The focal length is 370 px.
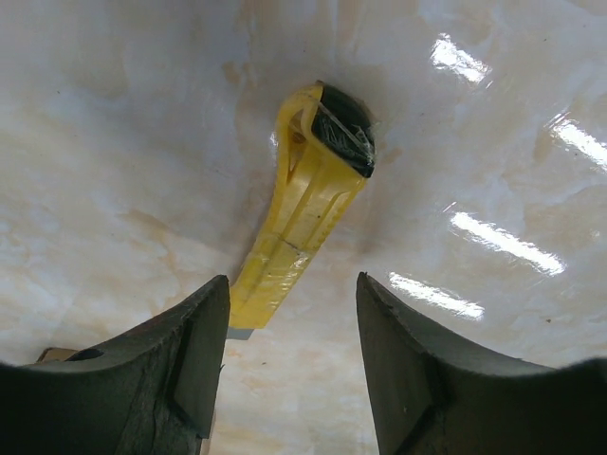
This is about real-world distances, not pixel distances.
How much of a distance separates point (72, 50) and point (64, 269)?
0.117 metres

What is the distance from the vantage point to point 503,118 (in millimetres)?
106

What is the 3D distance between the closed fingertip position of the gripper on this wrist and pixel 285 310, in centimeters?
4.7

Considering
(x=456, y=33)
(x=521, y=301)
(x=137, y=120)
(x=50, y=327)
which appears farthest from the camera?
(x=50, y=327)

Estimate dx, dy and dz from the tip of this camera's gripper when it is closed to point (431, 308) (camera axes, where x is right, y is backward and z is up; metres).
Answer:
(0.065, -0.030, -0.017)

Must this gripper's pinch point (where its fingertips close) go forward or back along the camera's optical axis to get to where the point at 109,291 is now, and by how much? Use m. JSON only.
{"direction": "forward", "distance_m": 0.043}

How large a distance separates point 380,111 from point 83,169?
106 mm

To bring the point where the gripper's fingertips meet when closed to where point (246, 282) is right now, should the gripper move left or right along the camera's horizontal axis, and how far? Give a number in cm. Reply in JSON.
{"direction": "left", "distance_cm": 2.0}

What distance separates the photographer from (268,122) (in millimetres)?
114

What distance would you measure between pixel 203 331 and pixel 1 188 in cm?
10.8

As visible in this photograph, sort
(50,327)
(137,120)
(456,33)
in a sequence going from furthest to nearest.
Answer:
1. (50,327)
2. (137,120)
3. (456,33)

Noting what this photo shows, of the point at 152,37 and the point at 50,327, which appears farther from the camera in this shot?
the point at 50,327

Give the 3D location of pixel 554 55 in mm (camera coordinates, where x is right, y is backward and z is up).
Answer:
(64, -93, 44)

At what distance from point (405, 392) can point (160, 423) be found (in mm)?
52

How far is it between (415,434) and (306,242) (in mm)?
75

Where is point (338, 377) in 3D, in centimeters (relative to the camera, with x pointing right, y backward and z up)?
(2.3, -24.5, -9.7)

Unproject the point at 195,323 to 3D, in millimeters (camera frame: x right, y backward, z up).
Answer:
(-28, -98, -25)

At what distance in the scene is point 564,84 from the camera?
0.322ft

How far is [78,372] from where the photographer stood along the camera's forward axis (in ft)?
0.171

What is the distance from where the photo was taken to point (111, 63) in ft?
0.343

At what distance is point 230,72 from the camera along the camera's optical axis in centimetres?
10.4

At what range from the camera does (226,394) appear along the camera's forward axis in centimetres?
28.6

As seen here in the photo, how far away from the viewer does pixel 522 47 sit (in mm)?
93

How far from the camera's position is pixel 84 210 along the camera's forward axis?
0.149 meters

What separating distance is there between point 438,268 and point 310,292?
0.059 meters

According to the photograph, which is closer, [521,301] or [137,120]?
[137,120]

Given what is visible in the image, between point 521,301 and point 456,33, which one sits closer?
point 456,33
